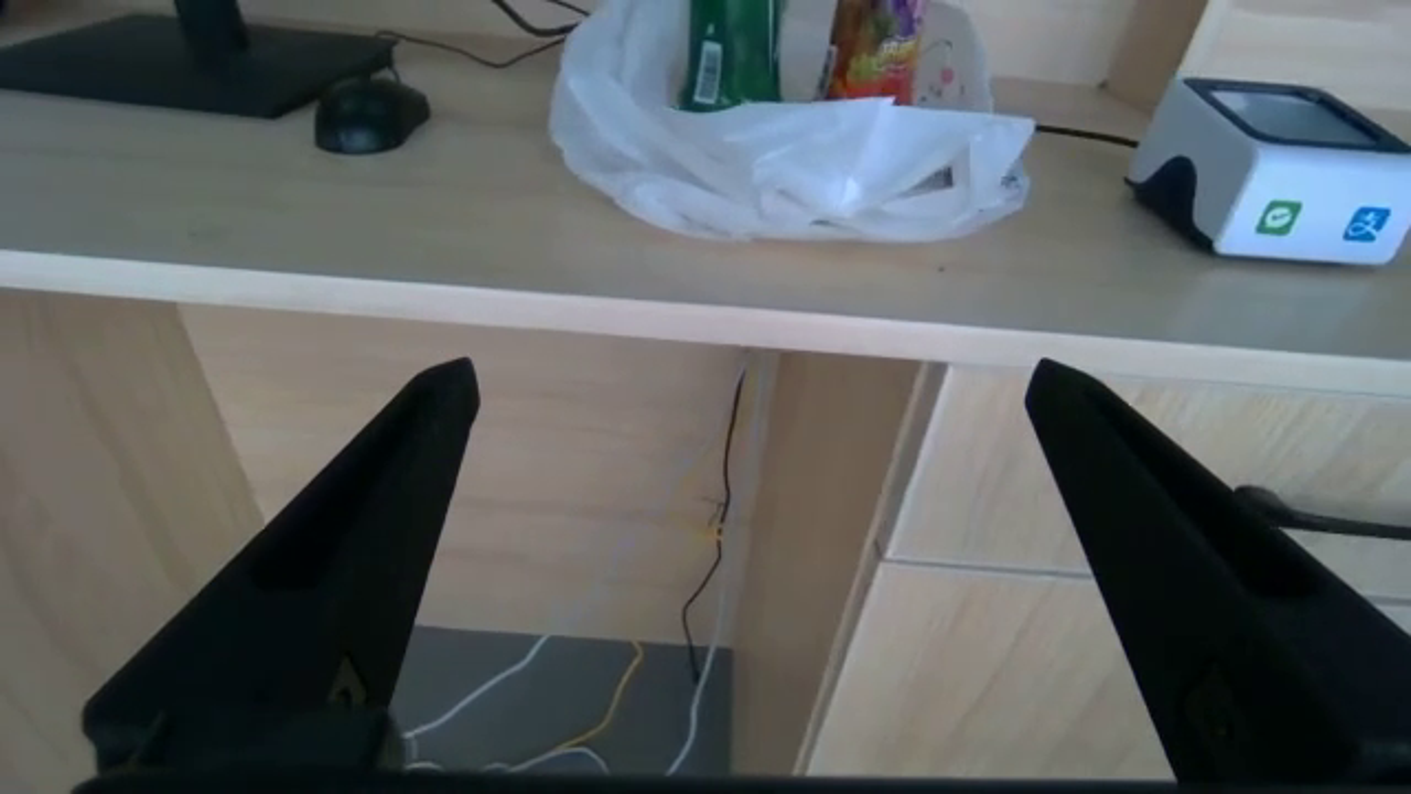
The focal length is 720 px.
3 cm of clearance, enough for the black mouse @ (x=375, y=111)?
no
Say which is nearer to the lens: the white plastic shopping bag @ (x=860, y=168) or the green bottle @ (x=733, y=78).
white plastic shopping bag
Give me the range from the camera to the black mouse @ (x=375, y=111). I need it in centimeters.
42.0
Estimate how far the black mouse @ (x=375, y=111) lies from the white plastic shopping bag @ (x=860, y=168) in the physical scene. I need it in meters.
0.302
